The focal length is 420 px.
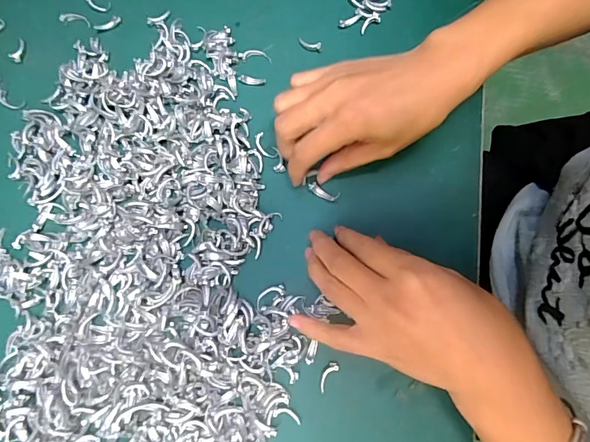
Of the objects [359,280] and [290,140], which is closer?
[359,280]

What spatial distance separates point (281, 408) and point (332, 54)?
0.26 m

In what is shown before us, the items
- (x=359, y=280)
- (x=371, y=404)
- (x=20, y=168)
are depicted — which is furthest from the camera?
(x=20, y=168)

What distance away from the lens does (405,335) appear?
0.23 meters

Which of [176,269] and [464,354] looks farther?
[176,269]

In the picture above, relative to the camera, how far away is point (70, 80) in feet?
1.10

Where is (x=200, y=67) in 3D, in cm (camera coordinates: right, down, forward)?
(-7.5, -12.3, 33.3)

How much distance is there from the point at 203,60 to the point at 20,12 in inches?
6.68

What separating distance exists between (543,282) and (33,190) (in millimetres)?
380

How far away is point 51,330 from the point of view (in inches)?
11.59

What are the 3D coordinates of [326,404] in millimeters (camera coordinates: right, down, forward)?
(21, 118, 279)

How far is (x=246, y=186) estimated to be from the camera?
30.9cm

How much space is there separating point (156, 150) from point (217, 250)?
0.09 m

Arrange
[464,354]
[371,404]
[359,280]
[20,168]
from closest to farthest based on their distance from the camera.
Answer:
1. [464,354]
2. [359,280]
3. [371,404]
4. [20,168]

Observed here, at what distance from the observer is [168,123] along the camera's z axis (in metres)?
0.32

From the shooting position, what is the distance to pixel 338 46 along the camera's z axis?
1.083ft

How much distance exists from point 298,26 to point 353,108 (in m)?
0.13

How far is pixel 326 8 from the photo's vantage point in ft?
1.11

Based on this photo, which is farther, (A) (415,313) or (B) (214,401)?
(B) (214,401)

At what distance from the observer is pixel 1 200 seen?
32.5 cm

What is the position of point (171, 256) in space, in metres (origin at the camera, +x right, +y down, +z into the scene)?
(-0.085, 0.024, 0.301)

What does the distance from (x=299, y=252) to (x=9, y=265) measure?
20.6 cm

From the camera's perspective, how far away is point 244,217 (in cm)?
30.0
